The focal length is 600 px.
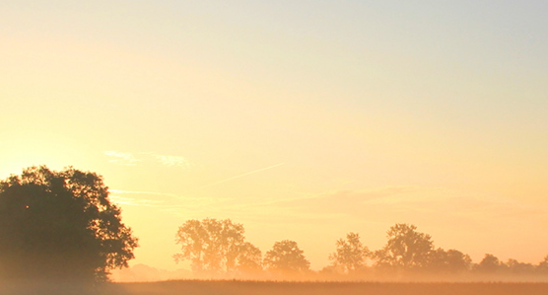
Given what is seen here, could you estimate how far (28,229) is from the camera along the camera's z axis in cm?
7548

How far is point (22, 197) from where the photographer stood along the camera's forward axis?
78254 mm

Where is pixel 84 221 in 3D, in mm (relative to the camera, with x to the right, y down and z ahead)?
(-24789, 9723, 78918)

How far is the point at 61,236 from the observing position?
7608 centimetres

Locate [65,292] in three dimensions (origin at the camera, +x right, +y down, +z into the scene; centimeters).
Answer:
(-2642, 1843, 7641)

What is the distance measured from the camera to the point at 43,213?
76.8m

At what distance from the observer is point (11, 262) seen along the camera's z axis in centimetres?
7686

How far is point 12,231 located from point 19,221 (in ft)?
4.91

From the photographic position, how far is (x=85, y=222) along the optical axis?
260 feet

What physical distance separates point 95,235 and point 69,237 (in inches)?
175

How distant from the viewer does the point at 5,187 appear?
7956 cm

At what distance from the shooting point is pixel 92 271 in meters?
79.7

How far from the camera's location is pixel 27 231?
75.5 meters

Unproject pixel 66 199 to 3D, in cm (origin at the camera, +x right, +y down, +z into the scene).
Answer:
(-2713, 689, 7912)

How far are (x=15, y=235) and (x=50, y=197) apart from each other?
620 centimetres
